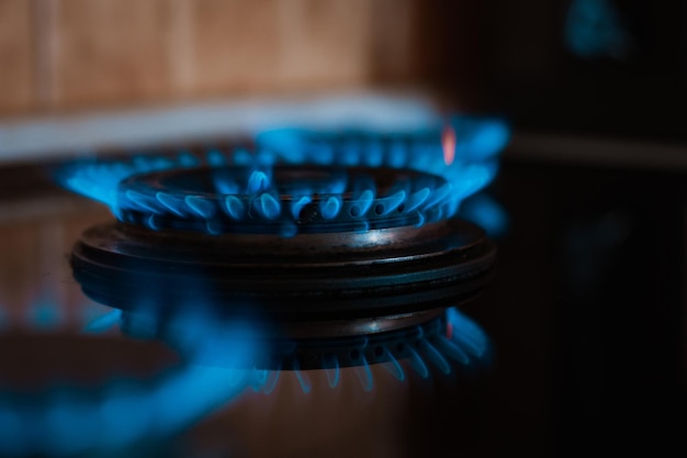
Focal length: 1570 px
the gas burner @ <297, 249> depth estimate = 349mm
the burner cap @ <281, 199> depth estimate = 353mm
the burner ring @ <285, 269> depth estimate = 346mm
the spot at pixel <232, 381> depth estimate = 299mm
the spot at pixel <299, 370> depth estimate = 307mm
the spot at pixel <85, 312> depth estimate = 344mm
